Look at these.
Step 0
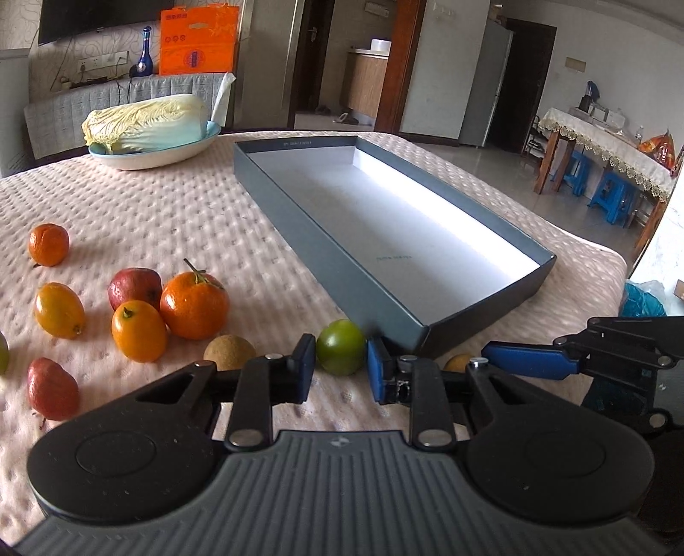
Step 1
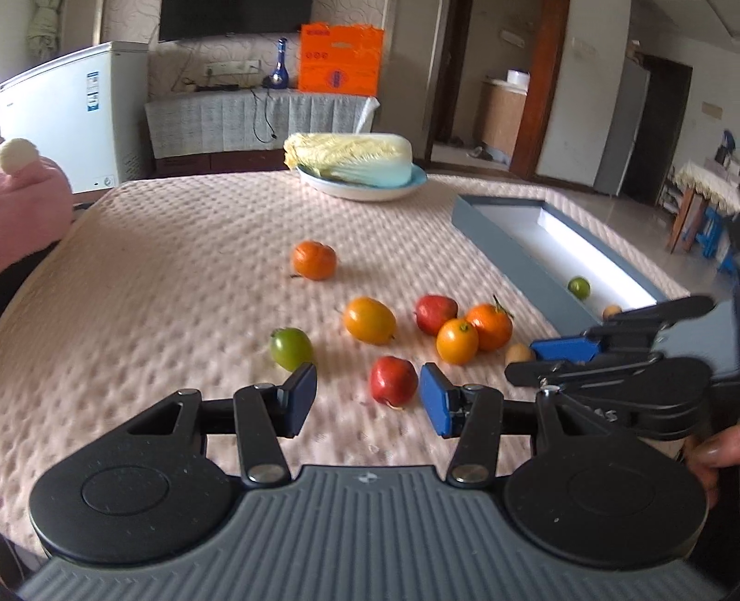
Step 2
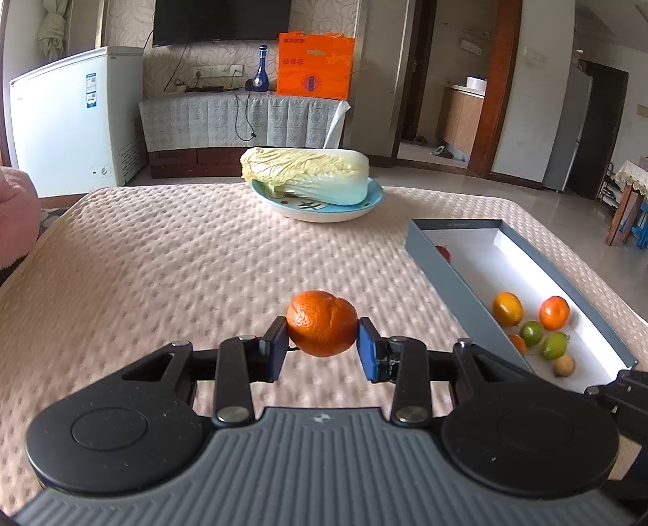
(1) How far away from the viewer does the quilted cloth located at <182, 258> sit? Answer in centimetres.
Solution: 32.3 cm.
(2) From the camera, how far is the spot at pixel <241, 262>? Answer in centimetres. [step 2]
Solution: 33.1 cm.
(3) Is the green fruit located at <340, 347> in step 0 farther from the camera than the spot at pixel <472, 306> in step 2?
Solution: No.
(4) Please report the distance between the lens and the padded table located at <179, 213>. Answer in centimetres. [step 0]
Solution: 27.1 cm.
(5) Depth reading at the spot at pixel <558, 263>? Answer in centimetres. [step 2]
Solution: 40.8 cm.
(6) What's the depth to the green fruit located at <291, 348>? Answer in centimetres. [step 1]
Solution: 22.0 cm.
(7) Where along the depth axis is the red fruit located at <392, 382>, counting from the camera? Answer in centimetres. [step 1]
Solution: 20.4 cm.
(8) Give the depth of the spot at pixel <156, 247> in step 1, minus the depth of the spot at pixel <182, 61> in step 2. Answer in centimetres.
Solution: -127.3 cm.
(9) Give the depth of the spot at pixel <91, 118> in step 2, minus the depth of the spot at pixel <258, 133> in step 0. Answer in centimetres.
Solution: 62.6 cm.
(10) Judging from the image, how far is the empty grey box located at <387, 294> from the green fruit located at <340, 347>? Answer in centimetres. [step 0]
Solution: 3.4 cm.
